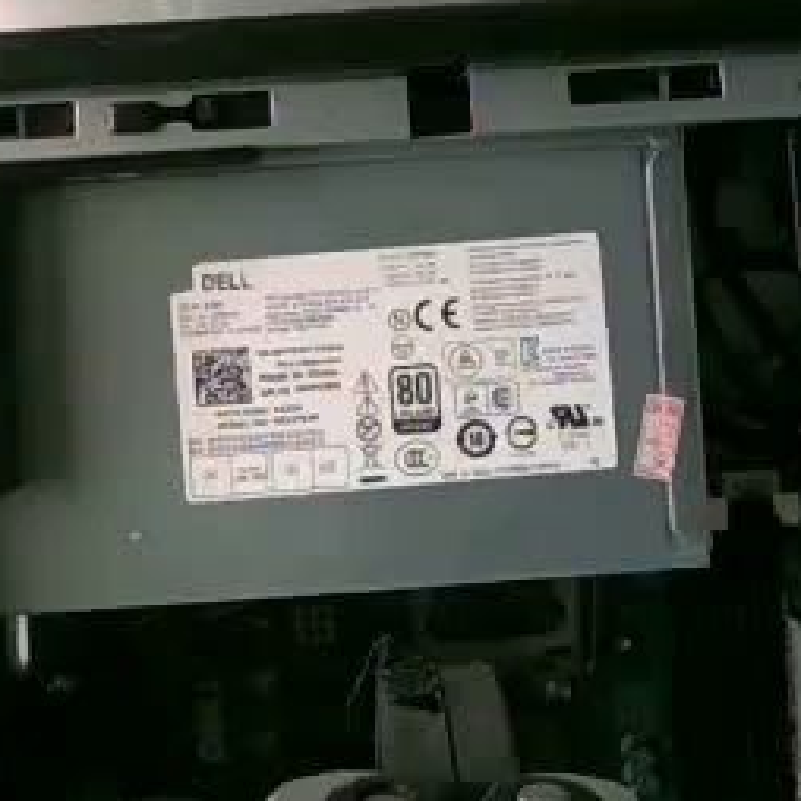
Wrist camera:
(1) width of the white label at (436,361)? Reply in plain English.
Solution: The real width of the white label at (436,361) is roughly 1.7 in.
(2) Determine the length of the white label at (436,361). Reply in plain English.
Solution: Tip to tip, the white label at (436,361) measures about 3.1 in.
